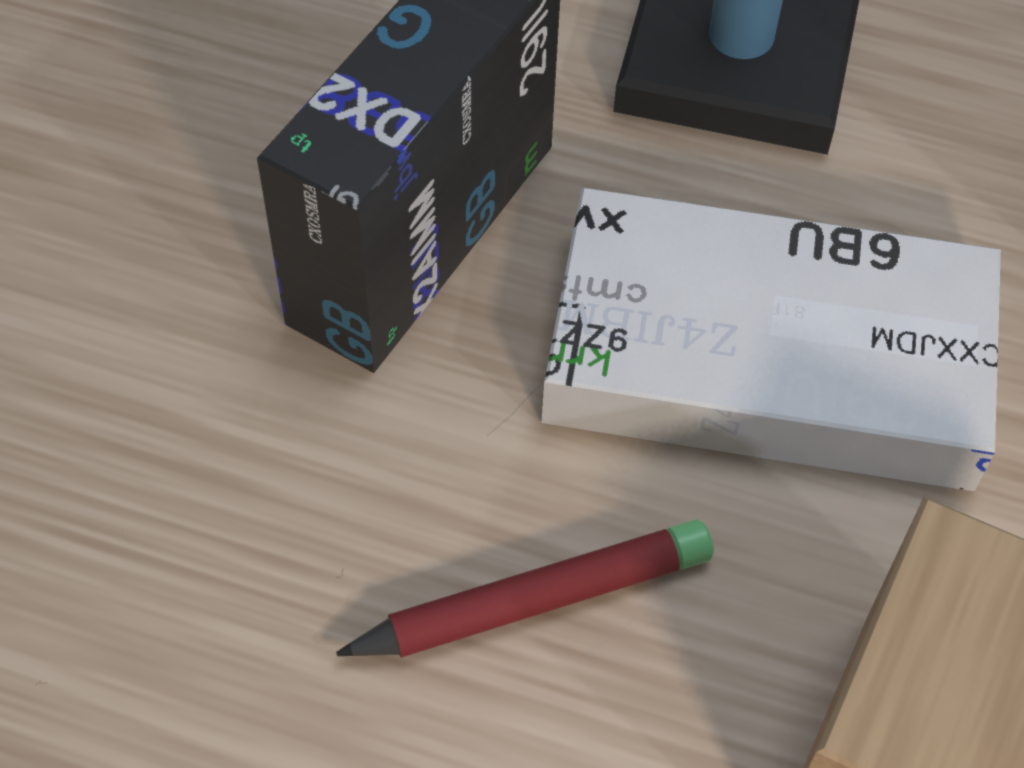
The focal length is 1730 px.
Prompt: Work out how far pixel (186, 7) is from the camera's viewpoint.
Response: 504 mm.

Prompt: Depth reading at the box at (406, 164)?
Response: 393 mm.

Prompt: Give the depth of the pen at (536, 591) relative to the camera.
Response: 398 mm.

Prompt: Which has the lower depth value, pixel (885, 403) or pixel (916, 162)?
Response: Pixel (885, 403).

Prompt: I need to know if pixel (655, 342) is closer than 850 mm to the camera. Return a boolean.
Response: True

